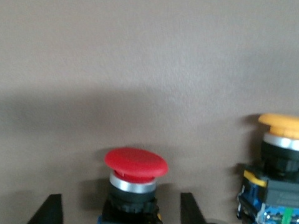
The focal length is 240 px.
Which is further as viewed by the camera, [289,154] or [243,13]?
[243,13]

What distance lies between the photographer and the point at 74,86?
155mm

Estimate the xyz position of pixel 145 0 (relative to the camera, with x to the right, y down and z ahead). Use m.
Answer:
(-0.003, -0.072, 0.156)

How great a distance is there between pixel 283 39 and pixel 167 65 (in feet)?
0.27

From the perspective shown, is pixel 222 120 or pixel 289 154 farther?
pixel 222 120

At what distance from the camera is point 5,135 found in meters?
0.15

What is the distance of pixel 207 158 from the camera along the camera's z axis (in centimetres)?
16.7

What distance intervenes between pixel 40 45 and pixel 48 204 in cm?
9.8

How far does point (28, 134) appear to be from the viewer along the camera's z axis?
15.4 cm

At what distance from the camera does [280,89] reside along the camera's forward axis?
0.17m

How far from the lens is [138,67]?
0.16m

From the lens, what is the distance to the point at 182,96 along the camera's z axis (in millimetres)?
162

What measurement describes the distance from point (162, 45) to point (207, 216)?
12.1 centimetres

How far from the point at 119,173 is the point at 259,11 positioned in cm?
13.8

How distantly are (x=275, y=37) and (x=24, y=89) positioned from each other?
0.17 metres

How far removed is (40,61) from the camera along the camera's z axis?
0.498 ft

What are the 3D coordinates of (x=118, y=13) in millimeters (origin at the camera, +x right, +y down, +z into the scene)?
(-20, -64, 155)

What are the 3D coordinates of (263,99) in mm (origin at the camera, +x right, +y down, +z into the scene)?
(77, -8, 168)

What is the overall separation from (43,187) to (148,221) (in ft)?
0.24

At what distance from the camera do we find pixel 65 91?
0.15 meters
